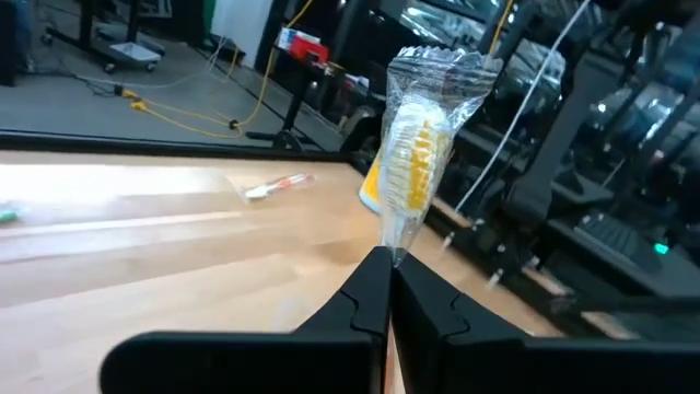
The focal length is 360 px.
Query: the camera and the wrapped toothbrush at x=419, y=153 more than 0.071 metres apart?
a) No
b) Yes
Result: b) Yes
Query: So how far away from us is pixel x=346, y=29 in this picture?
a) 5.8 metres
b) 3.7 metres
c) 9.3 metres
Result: b) 3.7 metres
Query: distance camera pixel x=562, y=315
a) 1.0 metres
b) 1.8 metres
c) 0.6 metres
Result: c) 0.6 metres
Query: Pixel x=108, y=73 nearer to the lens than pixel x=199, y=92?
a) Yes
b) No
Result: a) Yes
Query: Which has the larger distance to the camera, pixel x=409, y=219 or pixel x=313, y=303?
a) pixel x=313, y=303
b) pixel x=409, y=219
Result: a) pixel x=313, y=303
